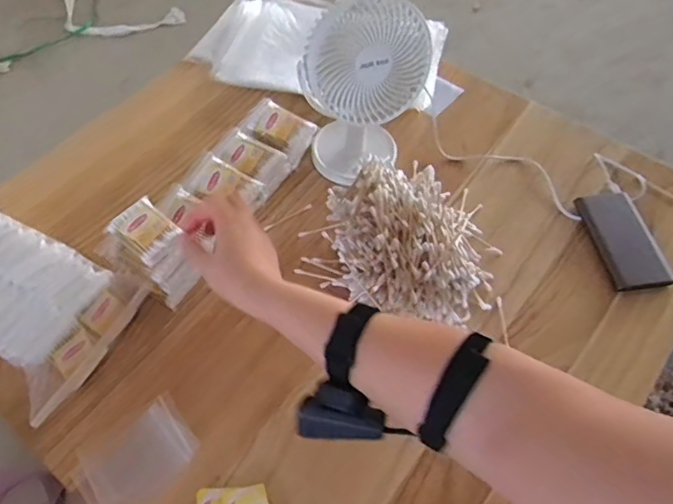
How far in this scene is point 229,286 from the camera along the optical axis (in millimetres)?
468

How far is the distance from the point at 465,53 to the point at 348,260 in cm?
154.9

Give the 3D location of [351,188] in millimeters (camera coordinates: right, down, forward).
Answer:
(18, -75, 637)

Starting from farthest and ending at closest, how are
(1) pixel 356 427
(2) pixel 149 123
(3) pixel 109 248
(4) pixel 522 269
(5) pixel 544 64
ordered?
1. (5) pixel 544 64
2. (2) pixel 149 123
3. (4) pixel 522 269
4. (3) pixel 109 248
5. (1) pixel 356 427

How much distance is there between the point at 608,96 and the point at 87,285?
5.487 feet

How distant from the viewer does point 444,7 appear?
1.92 m

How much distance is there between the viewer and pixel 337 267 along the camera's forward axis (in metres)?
0.62

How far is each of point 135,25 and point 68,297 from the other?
1526 millimetres

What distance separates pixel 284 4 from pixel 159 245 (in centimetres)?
56.5

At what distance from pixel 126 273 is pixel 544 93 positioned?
1540 mm

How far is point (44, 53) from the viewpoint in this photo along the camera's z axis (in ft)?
5.38

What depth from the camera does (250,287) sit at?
1.503 feet

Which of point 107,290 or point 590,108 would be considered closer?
point 107,290

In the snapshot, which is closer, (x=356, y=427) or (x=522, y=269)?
(x=356, y=427)

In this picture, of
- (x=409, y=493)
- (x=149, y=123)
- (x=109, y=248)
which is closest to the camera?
(x=409, y=493)

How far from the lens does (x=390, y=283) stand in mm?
561

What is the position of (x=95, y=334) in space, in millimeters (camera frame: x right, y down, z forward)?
(-252, 86, 543)

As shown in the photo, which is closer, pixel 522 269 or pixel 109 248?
pixel 109 248

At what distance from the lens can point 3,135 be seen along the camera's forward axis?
4.631 feet

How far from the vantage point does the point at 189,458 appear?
51.2 centimetres

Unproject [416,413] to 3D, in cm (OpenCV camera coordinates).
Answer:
(5.7, 11.7, 39.1)

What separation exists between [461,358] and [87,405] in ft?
1.26

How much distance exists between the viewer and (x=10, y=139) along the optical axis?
4.602ft
